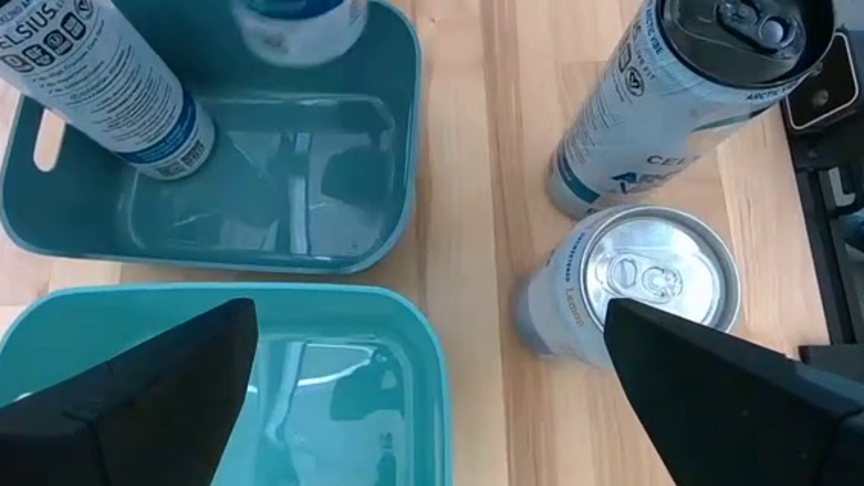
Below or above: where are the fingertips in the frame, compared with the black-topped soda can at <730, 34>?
Below
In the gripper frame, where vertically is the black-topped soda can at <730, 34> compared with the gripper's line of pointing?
Up 6.3 centimetres
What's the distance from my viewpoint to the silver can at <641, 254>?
17.3 centimetres
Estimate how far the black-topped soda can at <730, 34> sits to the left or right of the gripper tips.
Right 9.6 centimetres
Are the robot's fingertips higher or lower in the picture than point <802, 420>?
Higher
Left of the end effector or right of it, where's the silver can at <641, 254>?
Right
